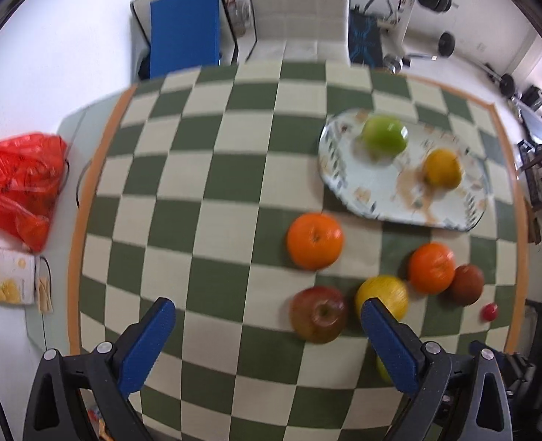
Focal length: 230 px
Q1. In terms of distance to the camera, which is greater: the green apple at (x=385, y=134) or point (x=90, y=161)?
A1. point (x=90, y=161)

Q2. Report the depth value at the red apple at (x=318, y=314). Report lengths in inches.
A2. 7.9 inches

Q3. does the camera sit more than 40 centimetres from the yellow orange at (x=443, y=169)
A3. nope

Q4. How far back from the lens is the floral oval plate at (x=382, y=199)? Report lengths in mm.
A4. 264 millimetres

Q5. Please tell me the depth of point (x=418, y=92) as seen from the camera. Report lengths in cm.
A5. 30.7 centimetres

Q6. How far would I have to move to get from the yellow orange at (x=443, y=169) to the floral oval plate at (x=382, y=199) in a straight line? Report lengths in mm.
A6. 94 millimetres

